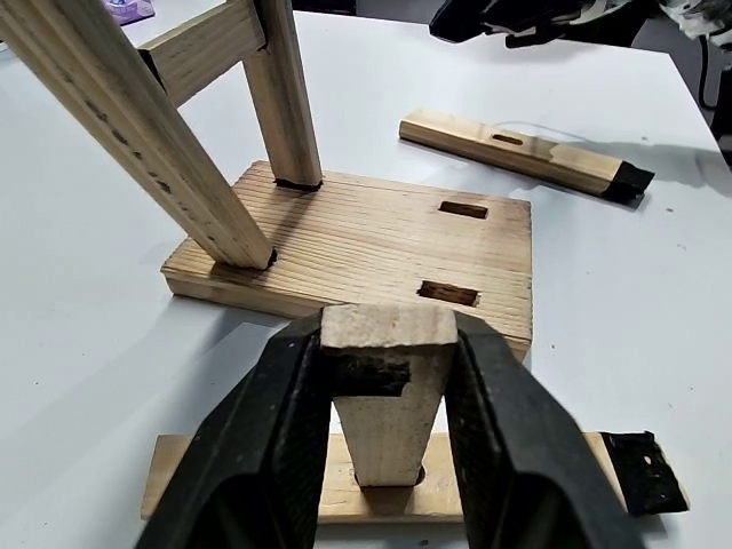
I'd like the distance from the camera to the spot at 183,364. [cm] -> I'd say 19.7 centimetres.
distance camera the spot at 434,309
[cm] -> That's 7.7 centimetres.
Which is farther out, the short crossbar seen at 388,400 or the spot at 454,256? -> The spot at 454,256, it's more distant.
Which is closer to the camera if you compare the spot at 604,195 and the spot at 687,151? -> The spot at 604,195 is nearer.
Which lies at a shorter distance from the camera: the spot at 165,62 or the spot at 79,358? -> That's the spot at 165,62.
